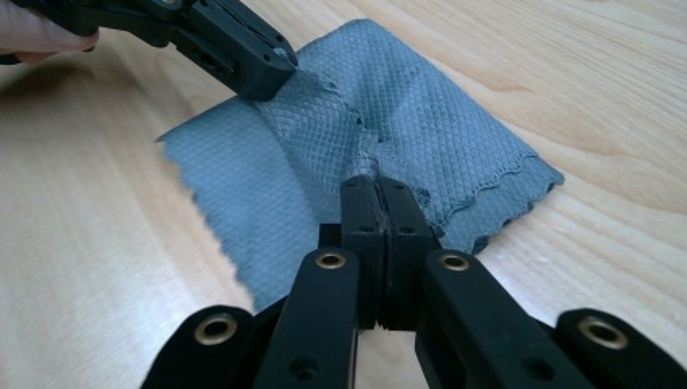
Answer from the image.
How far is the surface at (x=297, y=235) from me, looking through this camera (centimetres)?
11.7 cm.
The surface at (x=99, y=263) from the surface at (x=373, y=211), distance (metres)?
0.116 m.
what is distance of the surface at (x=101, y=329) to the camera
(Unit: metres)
0.123 m.
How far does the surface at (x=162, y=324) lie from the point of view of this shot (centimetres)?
12.3 cm.
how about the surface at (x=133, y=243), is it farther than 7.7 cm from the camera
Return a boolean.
True
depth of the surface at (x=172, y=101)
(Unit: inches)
7.1 in.
